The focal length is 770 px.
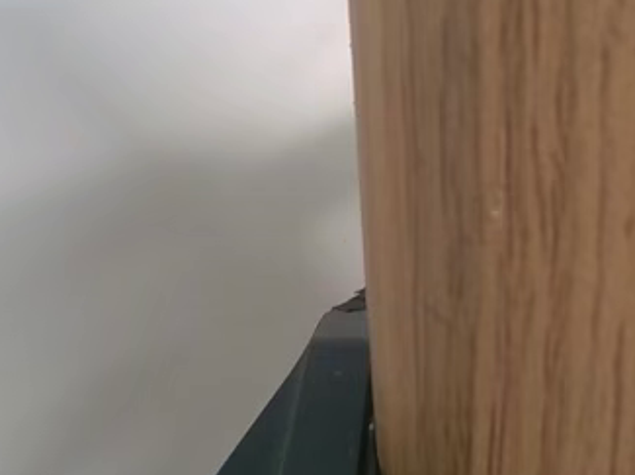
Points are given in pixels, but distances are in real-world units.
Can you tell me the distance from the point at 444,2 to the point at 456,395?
2.8cm

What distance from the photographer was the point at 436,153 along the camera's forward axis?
0.179ft

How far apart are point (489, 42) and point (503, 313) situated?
0.019 m

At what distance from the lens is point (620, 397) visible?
5.4 cm

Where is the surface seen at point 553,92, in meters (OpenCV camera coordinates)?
(0.016, -0.010, 0.052)

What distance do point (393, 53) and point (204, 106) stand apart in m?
0.168

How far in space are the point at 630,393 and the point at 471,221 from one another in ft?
0.057

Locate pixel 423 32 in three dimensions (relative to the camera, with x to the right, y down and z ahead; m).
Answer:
(0.007, -0.015, 0.054)

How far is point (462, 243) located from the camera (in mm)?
54

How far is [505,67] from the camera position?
52mm

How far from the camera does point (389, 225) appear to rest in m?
0.058

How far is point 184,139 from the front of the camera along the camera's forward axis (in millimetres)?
209

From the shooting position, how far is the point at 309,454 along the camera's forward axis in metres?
0.065

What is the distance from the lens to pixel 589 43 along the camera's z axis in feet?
0.167

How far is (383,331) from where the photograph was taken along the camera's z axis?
0.060 m

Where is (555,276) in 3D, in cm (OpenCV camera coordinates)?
(1.7, 0.3, 5.3)
